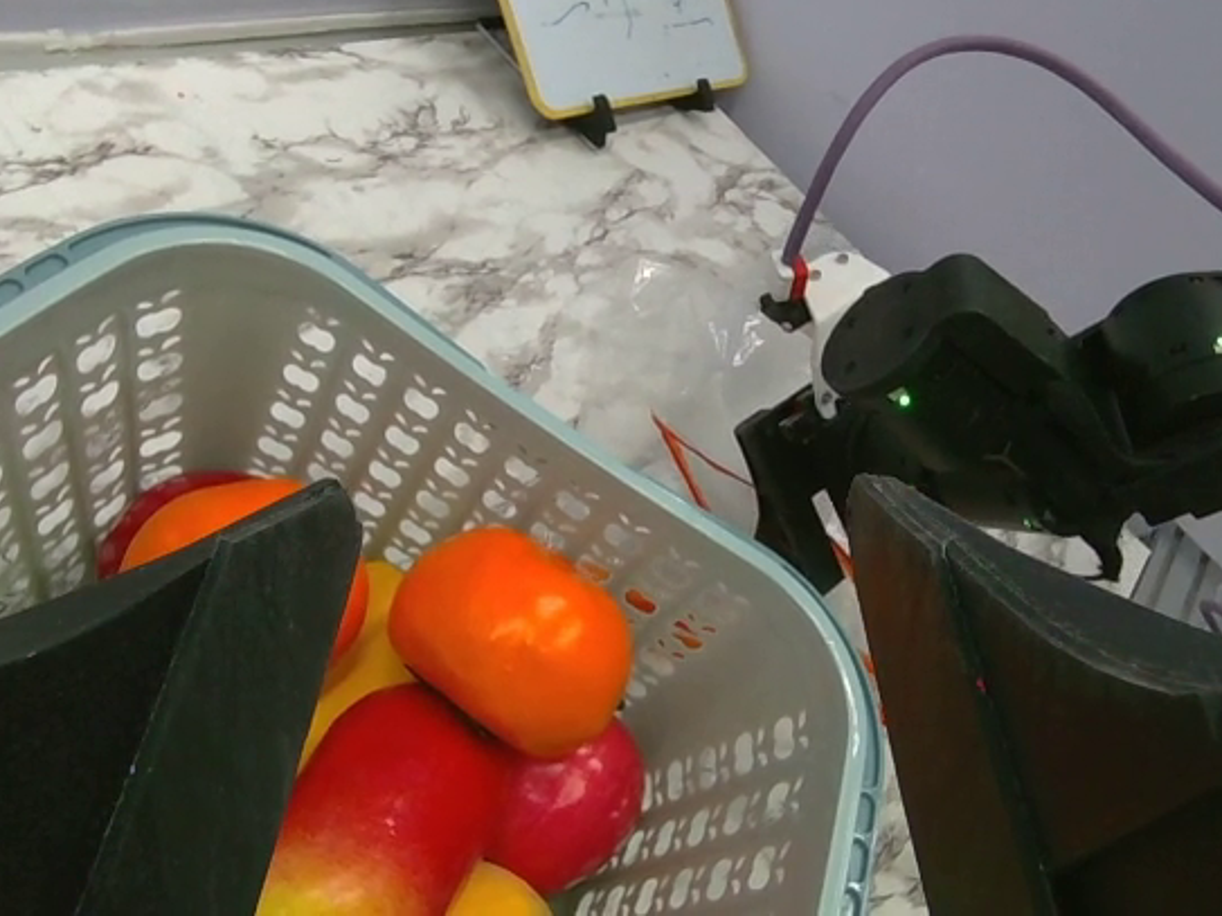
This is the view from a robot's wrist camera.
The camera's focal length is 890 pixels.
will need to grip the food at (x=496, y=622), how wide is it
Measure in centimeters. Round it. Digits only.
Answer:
6
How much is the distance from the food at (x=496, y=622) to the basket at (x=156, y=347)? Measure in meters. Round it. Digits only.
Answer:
0.15
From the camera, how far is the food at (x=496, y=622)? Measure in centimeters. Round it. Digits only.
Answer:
28
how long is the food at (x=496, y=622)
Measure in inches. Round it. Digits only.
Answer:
3
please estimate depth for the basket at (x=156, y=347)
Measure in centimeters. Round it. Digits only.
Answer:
30
